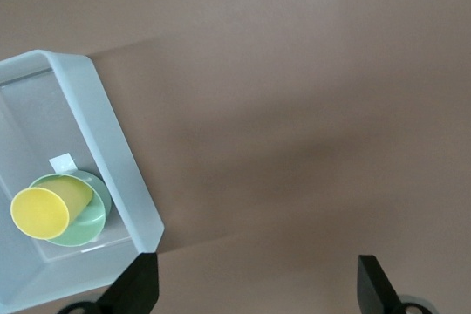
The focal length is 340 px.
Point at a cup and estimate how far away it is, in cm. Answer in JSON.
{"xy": [44, 208], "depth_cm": 46.3}
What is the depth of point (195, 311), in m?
0.613
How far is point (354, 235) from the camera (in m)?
0.572
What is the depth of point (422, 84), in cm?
50.3
